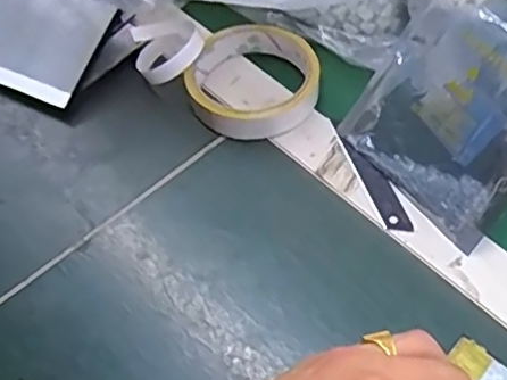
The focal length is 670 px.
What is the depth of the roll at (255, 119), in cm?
47.3
